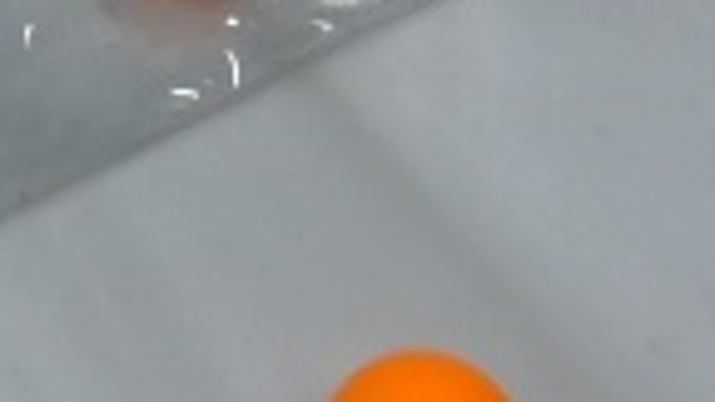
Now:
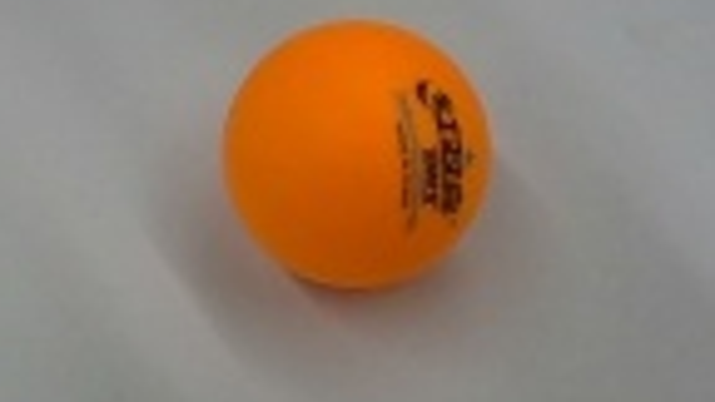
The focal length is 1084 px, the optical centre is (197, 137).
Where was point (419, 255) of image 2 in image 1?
out of view
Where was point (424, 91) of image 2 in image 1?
out of view
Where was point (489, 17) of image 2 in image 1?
[532, 326]
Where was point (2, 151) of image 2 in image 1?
out of view
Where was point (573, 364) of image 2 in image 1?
out of view
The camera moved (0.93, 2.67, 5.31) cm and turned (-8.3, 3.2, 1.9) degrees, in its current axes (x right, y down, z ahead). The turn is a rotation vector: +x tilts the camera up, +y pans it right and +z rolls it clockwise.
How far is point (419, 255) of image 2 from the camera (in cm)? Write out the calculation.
Match in image 1: out of view, so can't triangulate
Estimated depth ≈ 15.2 cm
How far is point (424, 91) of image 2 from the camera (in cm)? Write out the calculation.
Match in image 1: out of view, so can't triangulate
Estimated depth ≈ 14.8 cm
